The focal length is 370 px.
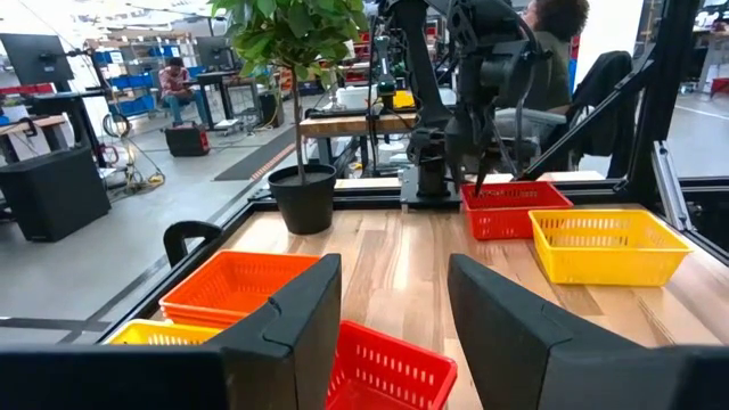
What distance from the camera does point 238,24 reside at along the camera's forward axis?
486 mm

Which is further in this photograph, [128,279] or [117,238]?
[117,238]

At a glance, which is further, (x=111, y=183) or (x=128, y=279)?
(x=111, y=183)

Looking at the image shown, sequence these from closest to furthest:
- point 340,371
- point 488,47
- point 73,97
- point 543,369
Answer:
1. point 543,369
2. point 340,371
3. point 488,47
4. point 73,97

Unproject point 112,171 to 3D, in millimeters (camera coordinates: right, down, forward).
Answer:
(-2552, -368, 3657)

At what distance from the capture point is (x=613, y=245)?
528mm

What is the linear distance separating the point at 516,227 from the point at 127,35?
5.265 metres

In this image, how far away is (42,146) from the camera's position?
10.236ft

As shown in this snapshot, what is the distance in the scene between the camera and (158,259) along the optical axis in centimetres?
235.6

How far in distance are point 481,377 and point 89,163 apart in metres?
3.744

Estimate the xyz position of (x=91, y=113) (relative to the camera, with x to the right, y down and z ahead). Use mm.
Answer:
(-2792, -962, 3698)

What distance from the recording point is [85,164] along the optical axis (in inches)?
117.14

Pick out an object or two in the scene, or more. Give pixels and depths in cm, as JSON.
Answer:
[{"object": "person", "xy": [177, 79], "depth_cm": 468.6}]

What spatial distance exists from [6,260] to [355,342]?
10.778 ft

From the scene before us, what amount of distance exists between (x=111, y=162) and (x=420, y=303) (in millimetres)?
4280

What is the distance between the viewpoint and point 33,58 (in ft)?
10.569

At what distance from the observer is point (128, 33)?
14.172 feet

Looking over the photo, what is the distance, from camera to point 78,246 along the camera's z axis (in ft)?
8.540
